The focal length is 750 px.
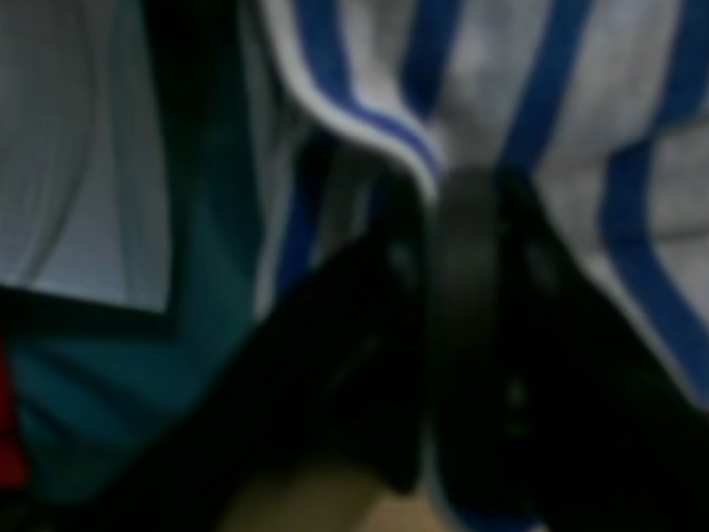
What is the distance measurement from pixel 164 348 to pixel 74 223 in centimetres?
3.4

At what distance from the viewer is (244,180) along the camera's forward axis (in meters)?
0.165

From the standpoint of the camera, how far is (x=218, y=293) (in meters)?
0.174

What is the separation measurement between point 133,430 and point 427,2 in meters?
0.125

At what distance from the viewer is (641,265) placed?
13.9 cm

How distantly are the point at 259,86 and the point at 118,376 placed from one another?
7.8 cm

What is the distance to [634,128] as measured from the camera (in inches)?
5.18

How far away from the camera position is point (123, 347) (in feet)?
0.603

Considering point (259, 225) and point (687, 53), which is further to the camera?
point (259, 225)

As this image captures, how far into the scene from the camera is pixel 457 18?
0.123 meters

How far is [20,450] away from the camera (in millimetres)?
196

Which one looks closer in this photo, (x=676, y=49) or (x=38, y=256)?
(x=676, y=49)

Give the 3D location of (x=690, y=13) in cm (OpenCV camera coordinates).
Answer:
(5.8, -4.4, 12.5)

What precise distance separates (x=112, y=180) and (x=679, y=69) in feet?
0.383

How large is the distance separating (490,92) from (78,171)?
0.304 feet

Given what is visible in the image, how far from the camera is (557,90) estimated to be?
127mm

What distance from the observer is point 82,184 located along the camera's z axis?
17.1 centimetres

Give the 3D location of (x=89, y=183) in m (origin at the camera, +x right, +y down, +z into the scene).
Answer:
(-0.055, -0.017, 0.171)

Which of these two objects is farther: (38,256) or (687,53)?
(38,256)

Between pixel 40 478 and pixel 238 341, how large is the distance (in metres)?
0.070

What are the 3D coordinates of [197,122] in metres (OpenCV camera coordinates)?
(-0.032, -0.030, 0.163)
